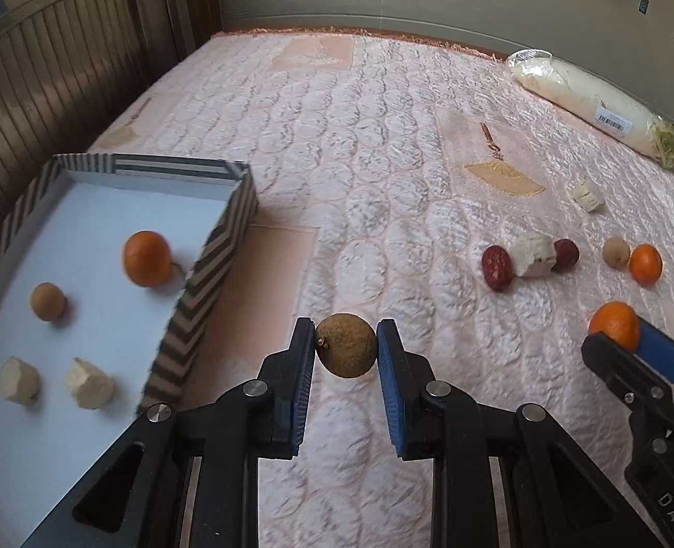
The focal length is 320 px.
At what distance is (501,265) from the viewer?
0.170m

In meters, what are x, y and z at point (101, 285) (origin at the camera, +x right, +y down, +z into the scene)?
(-0.157, 0.010, 0.170)

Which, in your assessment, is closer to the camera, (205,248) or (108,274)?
(205,248)

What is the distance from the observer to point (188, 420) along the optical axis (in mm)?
73

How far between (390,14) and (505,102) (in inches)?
16.27

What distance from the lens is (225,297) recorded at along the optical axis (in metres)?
0.171

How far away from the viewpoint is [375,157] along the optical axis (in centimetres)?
23.5

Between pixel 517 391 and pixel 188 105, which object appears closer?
pixel 517 391

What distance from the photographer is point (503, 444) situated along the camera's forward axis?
0.211 feet

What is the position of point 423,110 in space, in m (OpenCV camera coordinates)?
(0.086, -0.160, 0.277)

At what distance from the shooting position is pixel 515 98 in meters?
0.316

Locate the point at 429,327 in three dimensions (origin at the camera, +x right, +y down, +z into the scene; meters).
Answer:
(0.049, 0.029, 0.164)

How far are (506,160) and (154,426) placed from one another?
0.302 meters

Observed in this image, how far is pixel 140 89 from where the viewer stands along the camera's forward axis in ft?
1.429

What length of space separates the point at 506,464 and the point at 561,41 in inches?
33.36

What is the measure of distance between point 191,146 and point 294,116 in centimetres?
9.8

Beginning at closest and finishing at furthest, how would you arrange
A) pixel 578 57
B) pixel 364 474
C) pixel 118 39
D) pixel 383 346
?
1. pixel 383 346
2. pixel 364 474
3. pixel 118 39
4. pixel 578 57

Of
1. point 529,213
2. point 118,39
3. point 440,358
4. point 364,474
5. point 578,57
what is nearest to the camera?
point 364,474

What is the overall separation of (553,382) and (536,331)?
0.110 feet

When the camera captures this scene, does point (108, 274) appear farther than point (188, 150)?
No

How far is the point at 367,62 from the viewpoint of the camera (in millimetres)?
340

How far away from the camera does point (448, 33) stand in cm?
52.1

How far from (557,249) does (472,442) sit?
0.173m
